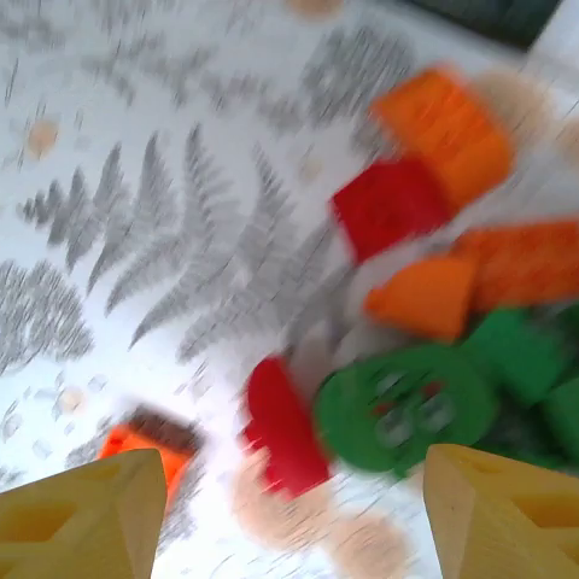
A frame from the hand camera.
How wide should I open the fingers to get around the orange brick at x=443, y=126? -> 3.4 cm
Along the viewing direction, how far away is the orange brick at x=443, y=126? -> 19.2 cm
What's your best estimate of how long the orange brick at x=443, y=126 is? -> 5.8 cm
